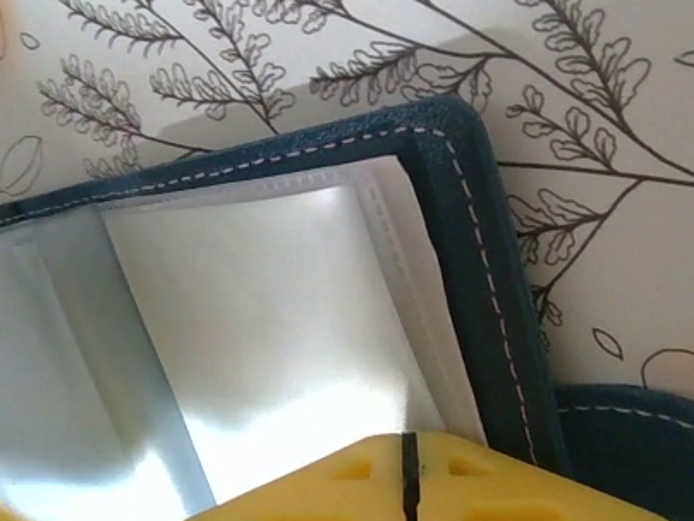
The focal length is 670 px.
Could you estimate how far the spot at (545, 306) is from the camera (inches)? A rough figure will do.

About 3 in.

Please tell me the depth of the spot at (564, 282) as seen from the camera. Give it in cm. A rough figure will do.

Roughly 8 cm from the viewpoint.

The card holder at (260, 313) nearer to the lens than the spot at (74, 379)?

Yep

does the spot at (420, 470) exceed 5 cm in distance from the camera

Yep

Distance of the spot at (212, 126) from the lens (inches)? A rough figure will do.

The spot at (212, 126) sits about 4 in away.

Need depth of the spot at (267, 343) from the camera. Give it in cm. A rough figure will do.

The camera is 11 cm from the spot at (267, 343).

